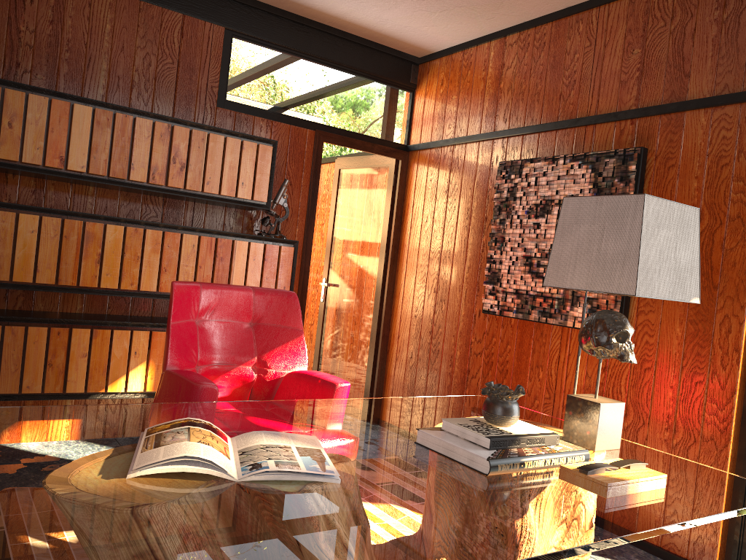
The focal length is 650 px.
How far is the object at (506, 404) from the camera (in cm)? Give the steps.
Edge pixels: (502, 384), (502, 427)
Real size ≈ 11.6 cm
Apparent size = 427 − 384 = 43 px
Distance from the camera = focal length × real size / apparent size = 650 × 11.6 / 43 = 175.3 cm
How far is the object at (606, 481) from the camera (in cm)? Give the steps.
Edge pixels: (566, 481), (666, 474)
Real size ≈ 24.2 cm
Apparent size = √((666 − 566)² + (481 − 474)²) = 100 px
Distance from the camera = focal length × real size / apparent size = 650 × 24.2 / 100 = 157.3 cm
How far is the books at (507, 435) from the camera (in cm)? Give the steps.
Edge pixels: (442, 427), (558, 436)
Real size ≈ 31.5 cm
Apparent size = √((558 − 442)² + (436 − 427)²) = 116 px
Distance from the camera = focal length × real size / apparent size = 650 × 31.5 / 116 = 176.5 cm
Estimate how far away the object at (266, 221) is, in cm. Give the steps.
Edge pixels: (285, 178), (273, 237)
Real size ≈ 34.5 cm
Apparent size = √((285 − 273)² + (237 − 178)²) = 60 px
Distance from the camera = focal length × real size / apparent size = 650 × 34.5 / 60 = 373.8 cm
